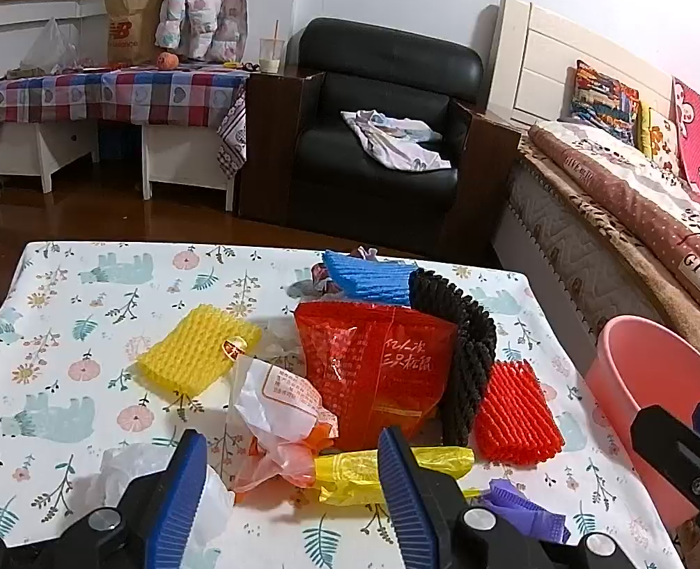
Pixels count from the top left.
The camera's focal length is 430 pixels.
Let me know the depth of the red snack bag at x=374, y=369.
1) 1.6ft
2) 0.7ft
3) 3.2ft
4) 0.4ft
2) 0.7ft
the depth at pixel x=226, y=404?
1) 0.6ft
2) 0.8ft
2) 0.8ft
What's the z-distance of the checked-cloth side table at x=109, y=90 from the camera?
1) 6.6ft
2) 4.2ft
2) 4.2ft
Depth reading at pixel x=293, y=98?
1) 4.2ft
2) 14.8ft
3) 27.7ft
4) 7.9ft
1) 4.2ft
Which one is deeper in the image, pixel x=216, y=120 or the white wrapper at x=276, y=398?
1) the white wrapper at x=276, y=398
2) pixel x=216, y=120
2) pixel x=216, y=120
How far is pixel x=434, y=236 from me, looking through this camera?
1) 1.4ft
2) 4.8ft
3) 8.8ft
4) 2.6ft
2) 4.8ft
